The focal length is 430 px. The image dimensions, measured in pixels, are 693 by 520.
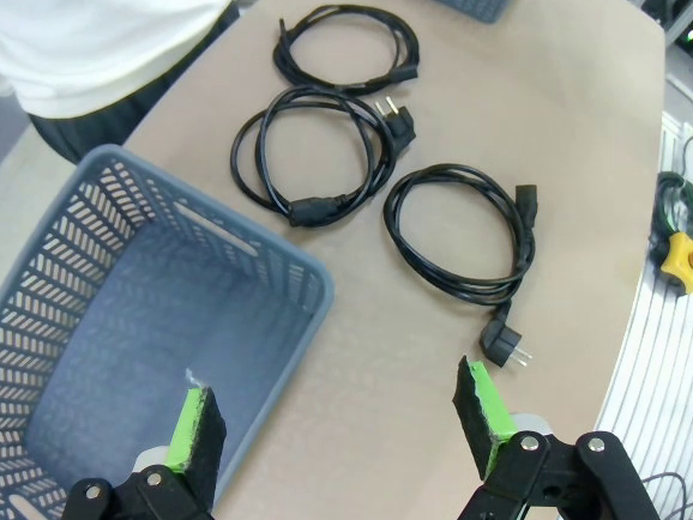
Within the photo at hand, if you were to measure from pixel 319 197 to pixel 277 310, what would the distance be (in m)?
0.123

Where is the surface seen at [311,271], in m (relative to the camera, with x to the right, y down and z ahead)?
(-0.024, 0.008, 0.290)

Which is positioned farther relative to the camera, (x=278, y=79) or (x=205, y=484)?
(x=278, y=79)

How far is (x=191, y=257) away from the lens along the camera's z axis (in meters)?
0.404

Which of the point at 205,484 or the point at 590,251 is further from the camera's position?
the point at 590,251

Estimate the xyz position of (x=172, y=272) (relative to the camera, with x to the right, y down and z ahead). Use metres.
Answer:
(-0.168, 0.011, 0.397)

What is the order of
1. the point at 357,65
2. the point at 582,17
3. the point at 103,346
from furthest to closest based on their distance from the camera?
the point at 582,17 → the point at 357,65 → the point at 103,346

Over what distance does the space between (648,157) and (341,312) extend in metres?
0.485

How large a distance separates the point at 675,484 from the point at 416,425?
0.542m

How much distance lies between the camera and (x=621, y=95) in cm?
53.2

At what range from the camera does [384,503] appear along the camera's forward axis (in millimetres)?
352

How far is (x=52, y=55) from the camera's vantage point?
0.359 m

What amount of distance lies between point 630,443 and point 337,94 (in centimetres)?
63.5

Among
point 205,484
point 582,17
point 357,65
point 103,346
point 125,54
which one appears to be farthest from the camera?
point 582,17

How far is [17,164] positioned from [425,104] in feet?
5.063

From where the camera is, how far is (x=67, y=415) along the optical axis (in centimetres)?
34.4

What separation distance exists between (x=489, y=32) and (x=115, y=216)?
1.735 feet

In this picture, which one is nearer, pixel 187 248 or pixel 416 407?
pixel 416 407

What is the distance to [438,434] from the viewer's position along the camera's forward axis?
375 millimetres

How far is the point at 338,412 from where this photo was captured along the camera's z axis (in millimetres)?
374

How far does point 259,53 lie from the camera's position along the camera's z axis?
1.605 feet

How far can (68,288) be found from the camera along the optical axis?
33.4cm

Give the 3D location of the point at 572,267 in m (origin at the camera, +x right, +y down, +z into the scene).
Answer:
(0.250, 0.007, 0.437)
